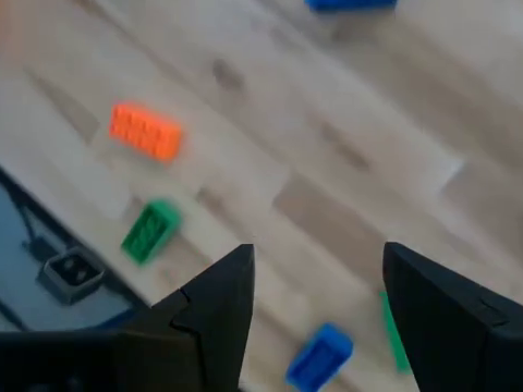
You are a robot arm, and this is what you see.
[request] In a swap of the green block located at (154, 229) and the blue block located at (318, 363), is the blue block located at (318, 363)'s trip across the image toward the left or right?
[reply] left
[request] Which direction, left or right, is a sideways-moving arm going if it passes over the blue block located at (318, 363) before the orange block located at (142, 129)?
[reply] left
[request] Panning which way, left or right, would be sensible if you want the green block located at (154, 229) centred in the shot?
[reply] left
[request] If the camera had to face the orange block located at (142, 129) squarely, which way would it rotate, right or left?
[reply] left
